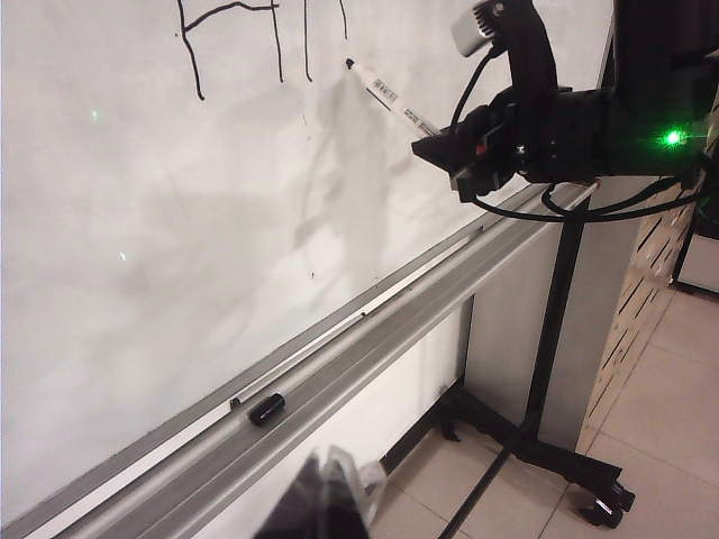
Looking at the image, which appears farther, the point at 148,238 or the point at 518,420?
the point at 518,420

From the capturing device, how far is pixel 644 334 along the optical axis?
198.0 centimetres

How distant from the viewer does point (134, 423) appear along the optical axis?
0.388 metres

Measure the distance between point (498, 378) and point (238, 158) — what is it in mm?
1356

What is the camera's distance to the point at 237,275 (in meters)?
0.418

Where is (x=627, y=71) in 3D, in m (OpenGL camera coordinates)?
(0.147, 0.114, -0.292)

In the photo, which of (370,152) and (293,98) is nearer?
(293,98)

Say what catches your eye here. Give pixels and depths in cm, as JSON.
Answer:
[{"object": "small black cap", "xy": [266, 408], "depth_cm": 46.9}, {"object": "whiteboard tray", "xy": [370, 348], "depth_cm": 55.5}]

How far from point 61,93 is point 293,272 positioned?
0.241 m

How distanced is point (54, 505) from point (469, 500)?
41.87 inches

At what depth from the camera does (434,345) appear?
4.884ft

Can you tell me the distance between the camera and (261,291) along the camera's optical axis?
0.447 metres

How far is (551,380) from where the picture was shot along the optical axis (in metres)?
1.432

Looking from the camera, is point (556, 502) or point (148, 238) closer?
point (148, 238)

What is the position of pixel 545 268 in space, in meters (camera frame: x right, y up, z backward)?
(0.446, 0.005, -1.292)

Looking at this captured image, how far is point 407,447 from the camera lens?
1.591 m

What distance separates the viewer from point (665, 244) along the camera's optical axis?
1661 mm

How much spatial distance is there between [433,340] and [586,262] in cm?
47.2
